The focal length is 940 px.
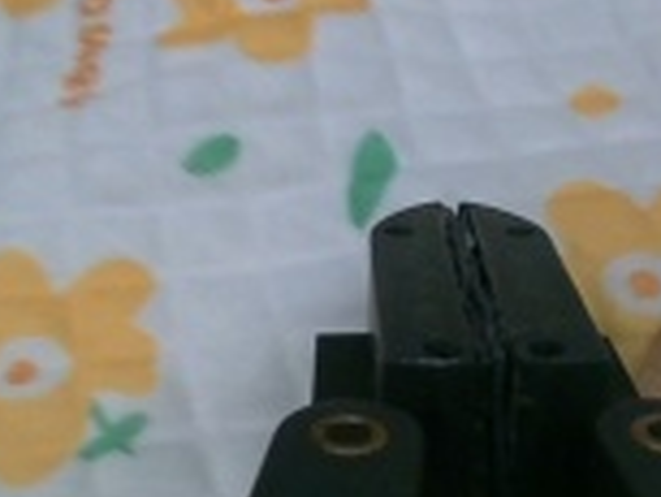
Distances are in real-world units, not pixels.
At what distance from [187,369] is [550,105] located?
0.060 metres

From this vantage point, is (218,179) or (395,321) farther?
(218,179)

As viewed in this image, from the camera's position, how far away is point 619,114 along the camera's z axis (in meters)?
0.125

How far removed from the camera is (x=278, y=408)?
3.75 inches

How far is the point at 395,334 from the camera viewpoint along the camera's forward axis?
7.6cm

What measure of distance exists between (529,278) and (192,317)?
0.044m

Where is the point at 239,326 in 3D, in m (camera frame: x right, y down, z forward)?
(-0.010, 0.009, 0.109)

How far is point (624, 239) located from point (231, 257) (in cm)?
4.6

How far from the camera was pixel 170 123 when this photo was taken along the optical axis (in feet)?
0.413

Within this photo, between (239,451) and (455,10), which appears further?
(455,10)

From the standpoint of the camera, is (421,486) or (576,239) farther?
(576,239)

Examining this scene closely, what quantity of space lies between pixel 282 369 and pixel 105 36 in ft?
0.201

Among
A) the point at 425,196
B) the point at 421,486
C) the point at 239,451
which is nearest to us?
the point at 421,486

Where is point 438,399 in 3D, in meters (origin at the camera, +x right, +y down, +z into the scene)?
(0.008, 0.012, 0.073)

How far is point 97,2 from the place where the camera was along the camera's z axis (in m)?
0.140

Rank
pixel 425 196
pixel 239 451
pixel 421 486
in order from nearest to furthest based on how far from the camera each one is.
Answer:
pixel 421 486
pixel 239 451
pixel 425 196

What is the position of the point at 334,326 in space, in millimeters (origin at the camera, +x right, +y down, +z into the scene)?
(1, 8, 99)

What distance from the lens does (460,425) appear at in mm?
73

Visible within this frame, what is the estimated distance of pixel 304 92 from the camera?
5.00 inches

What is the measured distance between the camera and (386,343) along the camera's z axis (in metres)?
0.075

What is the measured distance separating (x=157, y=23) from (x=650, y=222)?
74 mm

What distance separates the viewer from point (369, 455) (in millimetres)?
66
